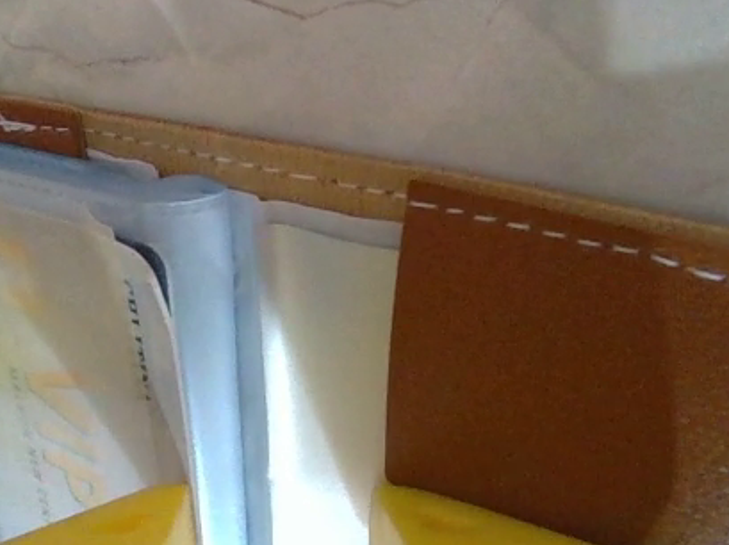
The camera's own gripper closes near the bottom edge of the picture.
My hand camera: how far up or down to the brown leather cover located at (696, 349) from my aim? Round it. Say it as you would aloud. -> four centimetres up
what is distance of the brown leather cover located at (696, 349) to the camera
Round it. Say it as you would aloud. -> six centimetres
